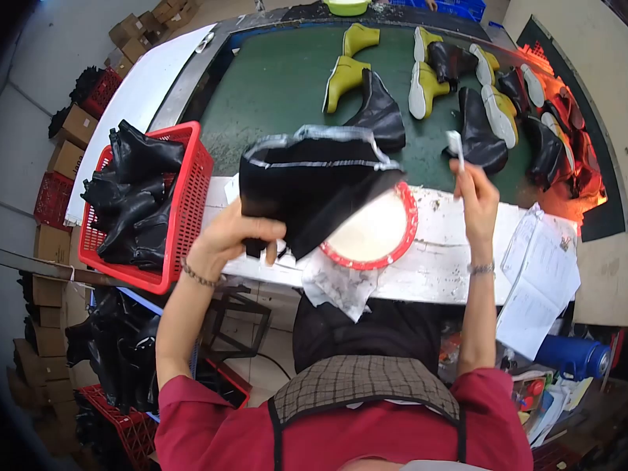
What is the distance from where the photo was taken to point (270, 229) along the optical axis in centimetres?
26.5

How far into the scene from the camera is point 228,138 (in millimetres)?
644

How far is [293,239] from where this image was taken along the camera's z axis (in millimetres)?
302

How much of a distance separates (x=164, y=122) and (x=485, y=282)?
3.322ft

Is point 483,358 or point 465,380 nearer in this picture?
point 465,380

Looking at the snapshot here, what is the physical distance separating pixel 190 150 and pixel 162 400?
446 millimetres

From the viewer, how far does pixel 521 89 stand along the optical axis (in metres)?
0.449

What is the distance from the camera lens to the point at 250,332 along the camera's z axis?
4.043 ft

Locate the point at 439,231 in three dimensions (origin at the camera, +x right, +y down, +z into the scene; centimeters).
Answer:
(26.5, -0.8, 46.1)

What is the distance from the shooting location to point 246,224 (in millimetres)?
261

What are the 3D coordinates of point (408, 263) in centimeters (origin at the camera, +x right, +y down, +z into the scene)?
(19.1, 5.8, 46.4)

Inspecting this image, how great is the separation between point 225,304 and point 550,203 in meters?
1.513

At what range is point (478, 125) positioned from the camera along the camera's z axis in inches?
18.59

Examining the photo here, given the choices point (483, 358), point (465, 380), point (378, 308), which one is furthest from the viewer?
point (378, 308)

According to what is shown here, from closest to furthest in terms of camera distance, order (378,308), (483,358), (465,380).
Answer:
(465,380) → (483,358) → (378,308)

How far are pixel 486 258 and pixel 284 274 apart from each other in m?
0.390

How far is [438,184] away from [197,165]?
0.561 meters

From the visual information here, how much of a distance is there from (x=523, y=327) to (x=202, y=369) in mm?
1343

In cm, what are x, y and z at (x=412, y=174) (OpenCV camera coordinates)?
(23.3, -14.5, 52.6)

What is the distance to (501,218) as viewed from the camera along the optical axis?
434 millimetres

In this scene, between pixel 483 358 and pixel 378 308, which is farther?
pixel 378 308

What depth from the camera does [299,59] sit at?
0.685 meters
